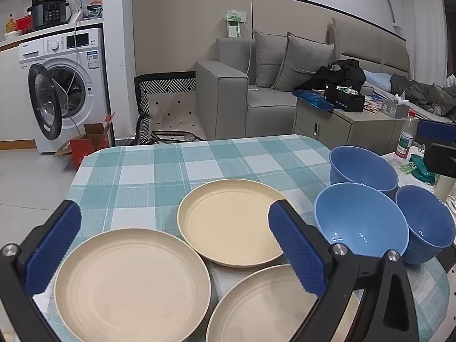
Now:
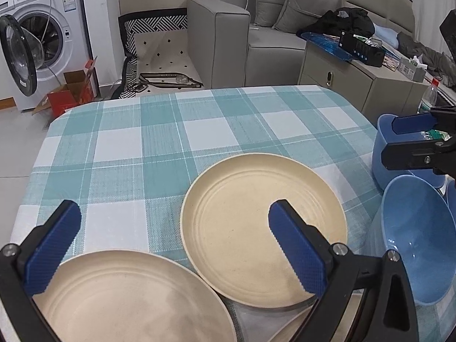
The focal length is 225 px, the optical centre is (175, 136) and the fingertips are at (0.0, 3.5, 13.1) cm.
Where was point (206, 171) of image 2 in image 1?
[196, 189]
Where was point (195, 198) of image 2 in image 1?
[187, 206]
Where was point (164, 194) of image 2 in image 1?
[169, 205]
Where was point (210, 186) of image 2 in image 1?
[199, 199]
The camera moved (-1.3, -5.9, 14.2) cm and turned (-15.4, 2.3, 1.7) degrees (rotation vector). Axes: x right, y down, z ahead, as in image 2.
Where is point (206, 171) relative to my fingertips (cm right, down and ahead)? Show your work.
In image 1: (196, 189)
Lens distortion: small
Without the rotation = (196, 189) rotated by (15.4, -2.3, -1.7) degrees = (187, 127)
Shift in y = 127 - 171 = -44 px
Pixels from centre = 127 - 136 = -9 px
Depth = (focal length * move down - pixels from centre * move ahead) / shift = (225 * (-5.9) - (-9) * 14.2) / (-44) = (-1327.5 - (-127.8)) / (-44) = -1199.7 / (-44) = 27.3 cm
Right of the camera: about 3.9 cm
Down from the camera: about 4.4 cm
From the fingertips = (right, down, depth) - fingertips = (3.9, 4.4, 27.3) - (0.0, 3.5, 13.1) = (3.9, 0.9, 14.2) cm
Between the fingers? no
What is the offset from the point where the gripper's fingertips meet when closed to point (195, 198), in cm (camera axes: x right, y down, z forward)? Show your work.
In image 1: (187, 206)
Lens distortion: small
Without the rotation = (187, 206) rotated by (15.4, -2.3, -1.7) degrees = (179, 143)
Shift in y = 143 - 198 = -55 px
Pixels from centre = 143 - 136 = 7 px
Depth = (focal length * move down - pixels from centre * move ahead) / shift = (225 * (-5.9) - 7 * 14.2) / (-55) = (-1327.5 - 99.4) / (-55) = -1426.9 / (-55) = 25.9 cm
Right of the camera: about 2.4 cm
Down from the camera: about 7.4 cm
From the fingertips = (right, down, depth) - fingertips = (2.4, 7.4, 25.9) - (0.0, 3.5, 13.1) = (2.4, 3.9, 12.8) cm
Between the fingers? no
